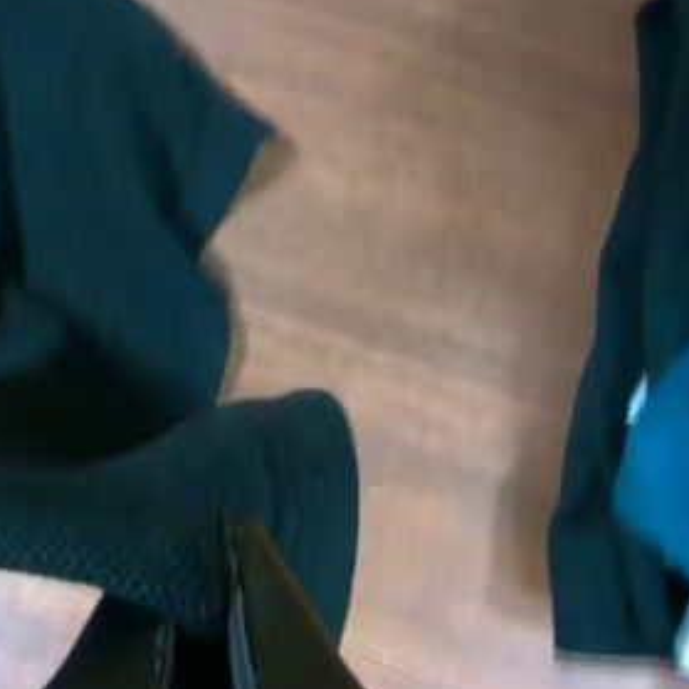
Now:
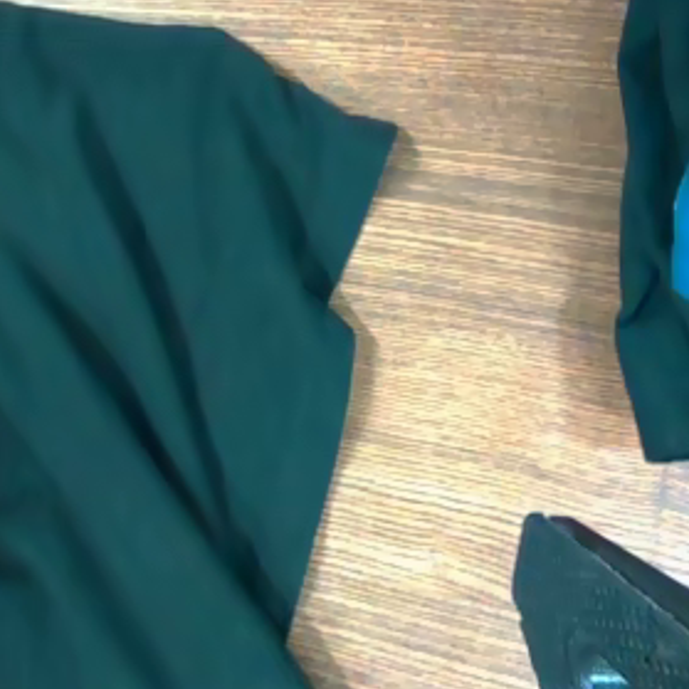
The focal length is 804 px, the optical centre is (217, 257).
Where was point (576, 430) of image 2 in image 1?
[491, 603]
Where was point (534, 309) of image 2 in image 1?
[474, 479]
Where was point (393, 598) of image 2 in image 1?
out of view
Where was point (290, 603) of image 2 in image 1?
out of view
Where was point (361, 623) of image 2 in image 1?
out of view
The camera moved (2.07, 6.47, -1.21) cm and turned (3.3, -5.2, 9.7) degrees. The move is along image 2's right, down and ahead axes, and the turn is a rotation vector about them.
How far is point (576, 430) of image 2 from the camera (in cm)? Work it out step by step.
In image 1: (491, 603)
Lens distortion: small
Without the rotation = (491, 603) rotated by (-3.3, 5.2, -9.7) degrees = (647, 613)
Disparity in y = 613 − 430 = 183 px
Pixels from centre = 613 − 257 = 356 px
Depth = (focal length × move down − pixels from centre × move ahead) ÷ disparity = (804 × 6.47 − 356 × (-1.21)) ÷ 183 = (5201.88 − (-430.76)) ÷ 183 = 5632.64 ÷ 183 = 30.8 cm
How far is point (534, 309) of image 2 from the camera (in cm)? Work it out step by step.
In image 1: (474, 479)
Lens distortion: small
Without the rotation = (474, 479) rotated by (-3.3, 5.2, -9.7) degrees = (602, 483)
Disparity in y = 483 − 309 = 174 px
Pixels from centre = 483 − 257 = 226 px
Depth = (focal length × move down − pixels from centre × move ahead) ÷ disparity = (804 × 6.47 − 226 × (-1.21)) ÷ 174 = (5201.88 − (-273.46)) ÷ 174 = 5475.34 ÷ 174 = 31.5 cm
